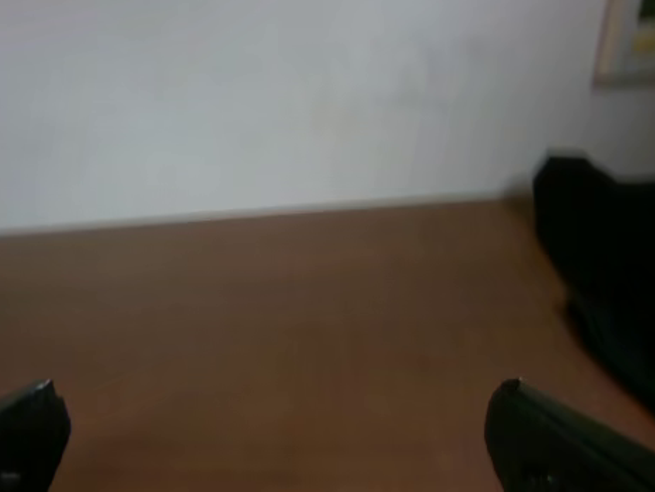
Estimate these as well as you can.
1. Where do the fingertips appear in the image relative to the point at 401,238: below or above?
below
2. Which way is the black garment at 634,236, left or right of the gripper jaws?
right
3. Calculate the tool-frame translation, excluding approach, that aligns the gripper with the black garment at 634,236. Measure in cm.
right by 30.9, down by 9.2
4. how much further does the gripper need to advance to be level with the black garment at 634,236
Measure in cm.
28.7
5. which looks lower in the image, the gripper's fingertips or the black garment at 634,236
the gripper's fingertips
